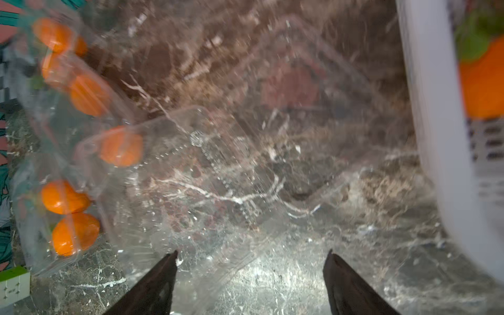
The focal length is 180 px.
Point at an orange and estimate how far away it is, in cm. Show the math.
Pixel: (77, 229)
Edge pixels: (69, 215), (82, 250)
Size in the image = sqrt((82 - 69)^2 + (250 - 215)^2) = 37 px
Actual size: about 5.5 cm
Depth = focal length * actual size / size in the image = 180 * 5.5 / 37 = 26.8 cm
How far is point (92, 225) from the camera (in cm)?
30.0
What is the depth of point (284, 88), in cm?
21.1
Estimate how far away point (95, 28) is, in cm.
33.5
